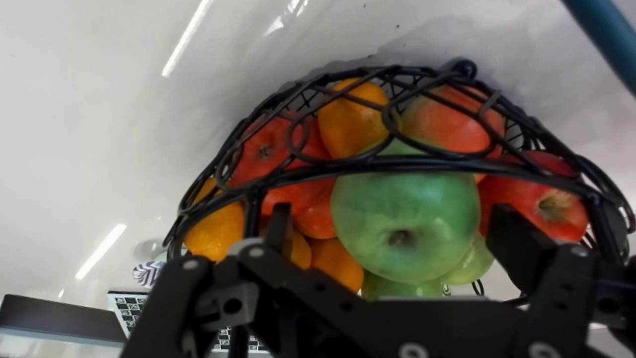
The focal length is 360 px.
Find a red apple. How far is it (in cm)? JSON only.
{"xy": [556, 204], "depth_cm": 21.7}
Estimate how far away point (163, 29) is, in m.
0.225
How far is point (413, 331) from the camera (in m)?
0.079
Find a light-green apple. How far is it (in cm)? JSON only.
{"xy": [405, 224], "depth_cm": 15.5}
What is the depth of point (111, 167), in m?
0.351
